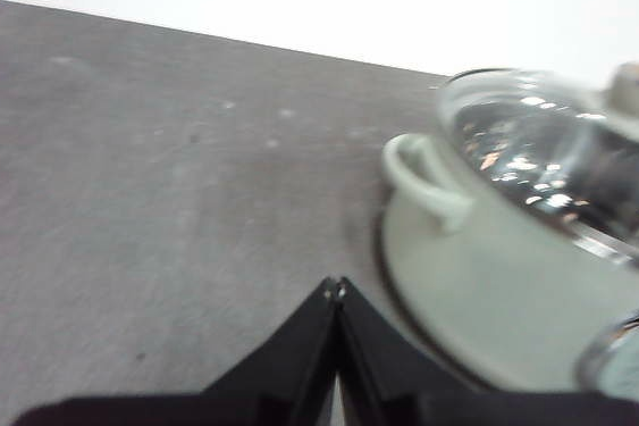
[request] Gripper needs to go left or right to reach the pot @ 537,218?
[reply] right
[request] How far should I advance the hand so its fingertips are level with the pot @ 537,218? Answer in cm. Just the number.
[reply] 12.9
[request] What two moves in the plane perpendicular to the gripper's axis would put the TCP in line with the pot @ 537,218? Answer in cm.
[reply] right: 10.4; down: 3.5
